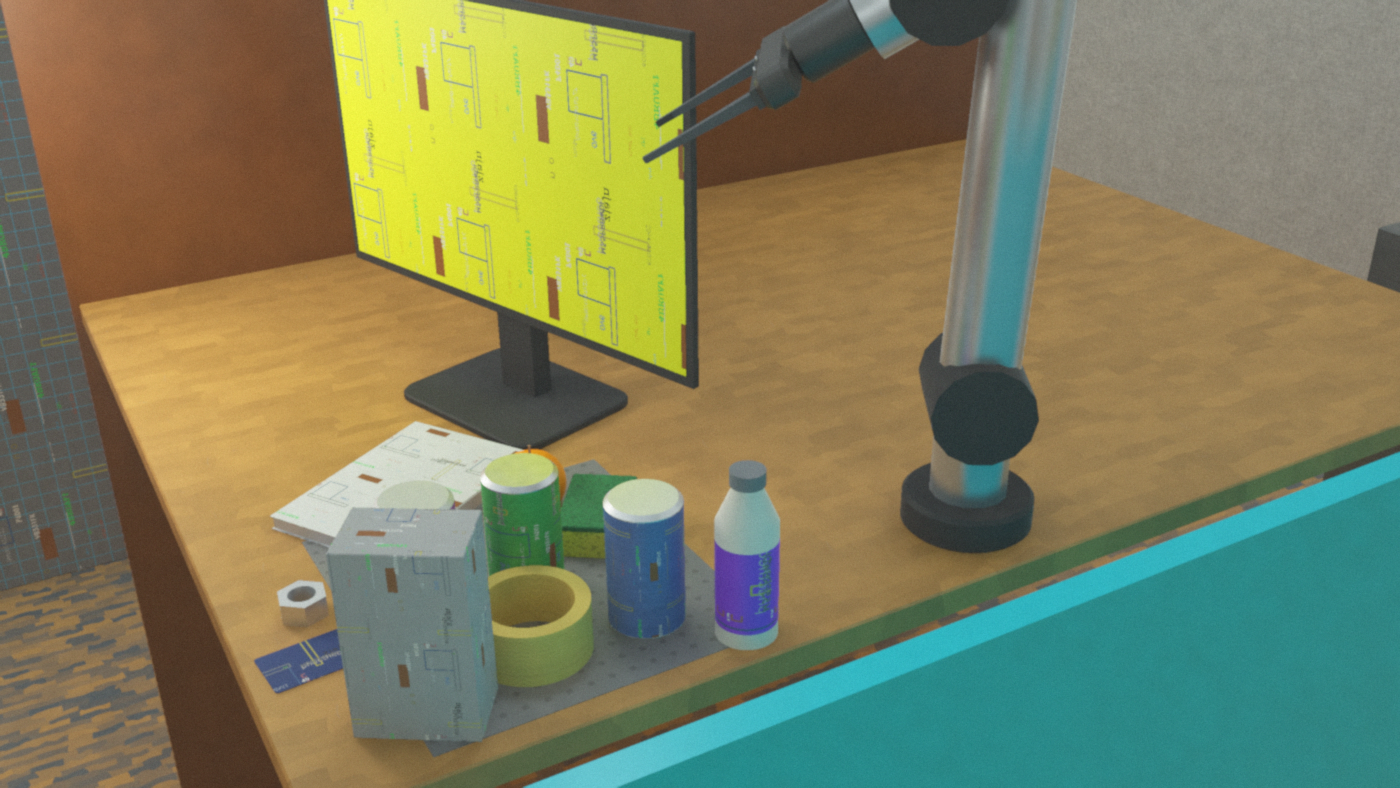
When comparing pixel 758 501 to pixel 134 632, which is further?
pixel 134 632

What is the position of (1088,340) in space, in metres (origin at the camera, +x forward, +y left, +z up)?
(1.692, -0.478, 0.066)

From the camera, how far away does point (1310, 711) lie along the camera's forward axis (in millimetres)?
871

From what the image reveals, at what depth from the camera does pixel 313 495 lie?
4.405ft

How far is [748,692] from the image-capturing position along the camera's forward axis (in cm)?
250.7

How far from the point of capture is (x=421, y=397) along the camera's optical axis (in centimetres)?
154.5

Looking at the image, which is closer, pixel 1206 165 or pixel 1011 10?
pixel 1011 10

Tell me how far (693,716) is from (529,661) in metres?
1.413

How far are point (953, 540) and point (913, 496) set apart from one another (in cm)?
5.8

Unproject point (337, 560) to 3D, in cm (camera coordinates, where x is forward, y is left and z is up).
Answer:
(97.4, 25.6, -11.8)

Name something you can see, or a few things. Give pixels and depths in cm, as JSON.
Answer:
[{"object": "monitor", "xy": [526, 193], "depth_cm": 141.3}]

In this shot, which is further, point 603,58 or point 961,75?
point 961,75

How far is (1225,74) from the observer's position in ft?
13.496

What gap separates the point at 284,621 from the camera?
3.856 feet

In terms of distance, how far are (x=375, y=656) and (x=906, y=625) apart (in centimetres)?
46.2

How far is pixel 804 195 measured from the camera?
220.6 centimetres

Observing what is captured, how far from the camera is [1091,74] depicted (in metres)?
4.476

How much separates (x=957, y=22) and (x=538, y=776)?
163.7 cm
